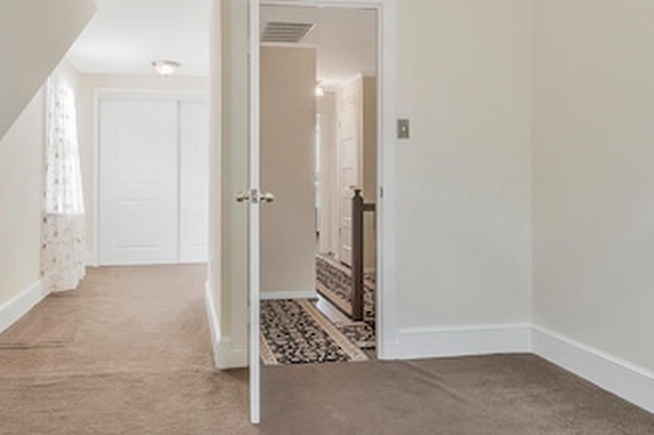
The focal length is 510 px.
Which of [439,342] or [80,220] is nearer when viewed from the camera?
[439,342]

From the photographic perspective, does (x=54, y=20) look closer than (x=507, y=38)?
Yes

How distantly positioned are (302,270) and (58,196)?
7.73 feet

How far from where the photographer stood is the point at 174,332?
3604mm

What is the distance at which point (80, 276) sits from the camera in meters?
5.10

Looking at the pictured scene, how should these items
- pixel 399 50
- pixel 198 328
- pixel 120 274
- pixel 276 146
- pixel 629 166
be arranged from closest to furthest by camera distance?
pixel 629 166, pixel 399 50, pixel 198 328, pixel 276 146, pixel 120 274

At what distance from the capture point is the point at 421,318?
318 cm

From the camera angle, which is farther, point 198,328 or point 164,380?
point 198,328

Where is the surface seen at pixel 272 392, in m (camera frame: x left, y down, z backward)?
(0.29, 0.88, -2.65)

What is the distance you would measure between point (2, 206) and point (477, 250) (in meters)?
3.20

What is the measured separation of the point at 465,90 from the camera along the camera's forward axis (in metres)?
3.16

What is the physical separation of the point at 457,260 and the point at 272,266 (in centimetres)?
206

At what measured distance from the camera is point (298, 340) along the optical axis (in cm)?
357

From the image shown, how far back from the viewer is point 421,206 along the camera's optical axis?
3139 millimetres

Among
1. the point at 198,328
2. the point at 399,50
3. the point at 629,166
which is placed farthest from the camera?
the point at 198,328

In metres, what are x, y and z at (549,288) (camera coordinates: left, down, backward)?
(-1.29, 0.41, -3.17)

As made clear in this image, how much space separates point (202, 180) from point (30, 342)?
3668 mm

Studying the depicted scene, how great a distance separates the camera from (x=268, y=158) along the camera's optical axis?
4673 millimetres

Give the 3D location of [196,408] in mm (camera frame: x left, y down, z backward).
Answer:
(620, 881, -2401)

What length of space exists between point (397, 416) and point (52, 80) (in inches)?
159

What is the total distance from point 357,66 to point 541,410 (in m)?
4.47

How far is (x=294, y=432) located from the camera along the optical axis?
86.9 inches

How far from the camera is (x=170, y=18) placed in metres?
4.10
